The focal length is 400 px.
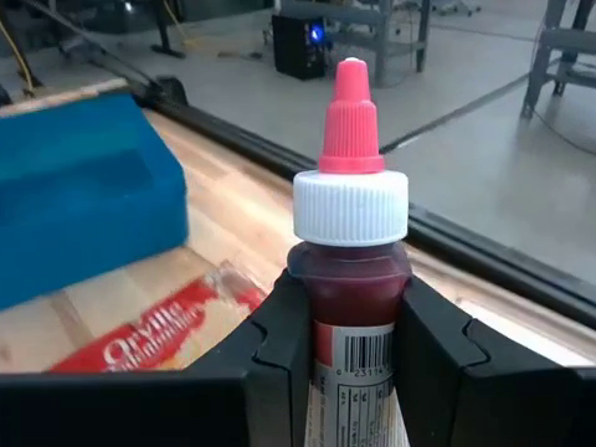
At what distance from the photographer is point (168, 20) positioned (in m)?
4.571

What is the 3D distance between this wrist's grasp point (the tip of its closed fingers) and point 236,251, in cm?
24.9

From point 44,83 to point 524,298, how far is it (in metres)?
3.987

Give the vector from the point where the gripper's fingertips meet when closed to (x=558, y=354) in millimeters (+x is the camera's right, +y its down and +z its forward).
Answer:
(149, 65, 137)

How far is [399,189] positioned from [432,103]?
3.069 metres

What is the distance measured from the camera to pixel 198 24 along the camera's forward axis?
499.6 centimetres

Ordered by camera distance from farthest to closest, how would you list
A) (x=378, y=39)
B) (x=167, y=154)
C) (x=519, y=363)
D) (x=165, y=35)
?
(x=165, y=35)
(x=378, y=39)
(x=167, y=154)
(x=519, y=363)

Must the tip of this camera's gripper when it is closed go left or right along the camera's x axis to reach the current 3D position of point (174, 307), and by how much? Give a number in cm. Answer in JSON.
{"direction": "left", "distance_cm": 9.7}

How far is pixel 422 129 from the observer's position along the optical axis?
252.8 cm

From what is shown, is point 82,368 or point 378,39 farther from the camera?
point 378,39

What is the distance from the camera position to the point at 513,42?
13.188 ft

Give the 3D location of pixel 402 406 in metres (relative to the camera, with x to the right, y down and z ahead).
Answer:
(0.023, 0.039, 0.086)

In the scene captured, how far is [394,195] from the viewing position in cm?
8.5

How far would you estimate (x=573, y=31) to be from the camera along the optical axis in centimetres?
225.0

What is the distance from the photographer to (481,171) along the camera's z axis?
2097 millimetres

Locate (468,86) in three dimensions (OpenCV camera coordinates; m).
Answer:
(1.358, -1.090, 3.119)

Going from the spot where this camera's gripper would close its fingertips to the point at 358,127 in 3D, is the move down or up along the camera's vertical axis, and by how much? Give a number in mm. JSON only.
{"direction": "up", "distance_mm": 39}

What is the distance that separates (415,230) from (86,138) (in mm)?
398

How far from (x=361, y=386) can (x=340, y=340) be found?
1.1 cm

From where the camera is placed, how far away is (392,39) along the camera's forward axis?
3.439 metres

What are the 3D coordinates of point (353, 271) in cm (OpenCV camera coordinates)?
(1.2, 1.0, 8.5)

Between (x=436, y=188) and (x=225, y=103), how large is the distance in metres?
1.759

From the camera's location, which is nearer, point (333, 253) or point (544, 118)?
point (333, 253)

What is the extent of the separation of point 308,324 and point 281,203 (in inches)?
12.84

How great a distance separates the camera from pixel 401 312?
0.275 feet

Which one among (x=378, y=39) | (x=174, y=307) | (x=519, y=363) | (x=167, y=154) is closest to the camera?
(x=519, y=363)

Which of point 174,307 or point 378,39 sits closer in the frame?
point 174,307
